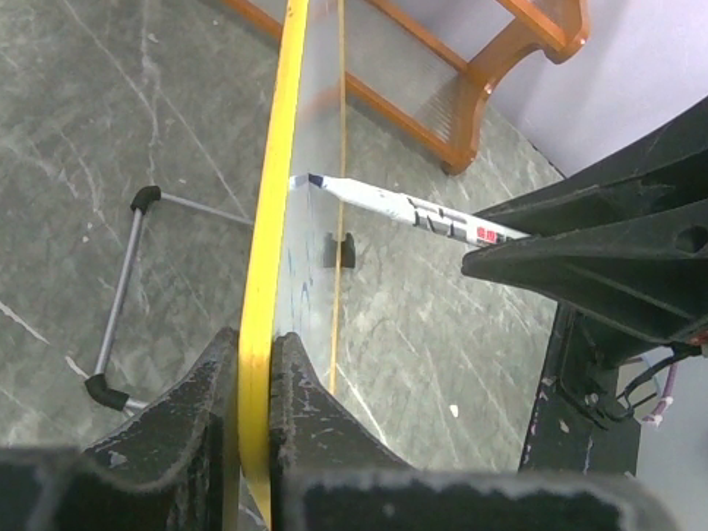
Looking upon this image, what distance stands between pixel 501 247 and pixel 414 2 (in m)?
0.615

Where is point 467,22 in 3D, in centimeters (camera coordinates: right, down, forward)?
(13.2, -28.8, 76.8)

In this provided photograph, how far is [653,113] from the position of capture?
80.0cm

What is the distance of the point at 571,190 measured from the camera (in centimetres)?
23.2

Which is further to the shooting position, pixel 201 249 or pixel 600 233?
pixel 201 249

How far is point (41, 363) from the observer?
1.080 feet

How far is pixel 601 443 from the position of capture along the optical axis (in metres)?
0.592

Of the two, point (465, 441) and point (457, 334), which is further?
point (457, 334)

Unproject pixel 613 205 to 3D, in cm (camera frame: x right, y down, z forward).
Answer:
(8.9, -2.1, 23.0)

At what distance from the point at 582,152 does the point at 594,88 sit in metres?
0.090

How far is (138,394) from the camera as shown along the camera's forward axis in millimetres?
354

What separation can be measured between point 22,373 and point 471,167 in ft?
1.678

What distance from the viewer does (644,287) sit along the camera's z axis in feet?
0.740

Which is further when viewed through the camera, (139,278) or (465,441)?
(465,441)

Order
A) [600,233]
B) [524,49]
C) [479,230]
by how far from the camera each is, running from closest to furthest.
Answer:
[600,233], [479,230], [524,49]

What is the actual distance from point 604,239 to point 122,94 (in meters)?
0.366

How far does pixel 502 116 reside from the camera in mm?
801

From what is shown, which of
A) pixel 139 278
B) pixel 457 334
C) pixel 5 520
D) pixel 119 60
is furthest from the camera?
pixel 457 334

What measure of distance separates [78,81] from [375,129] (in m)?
0.288

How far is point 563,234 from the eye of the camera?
0.740 feet

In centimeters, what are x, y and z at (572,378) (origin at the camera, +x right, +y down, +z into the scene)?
(20.0, 10.4, 60.5)

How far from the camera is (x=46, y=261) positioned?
0.358 metres

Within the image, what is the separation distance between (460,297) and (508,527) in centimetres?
55.1
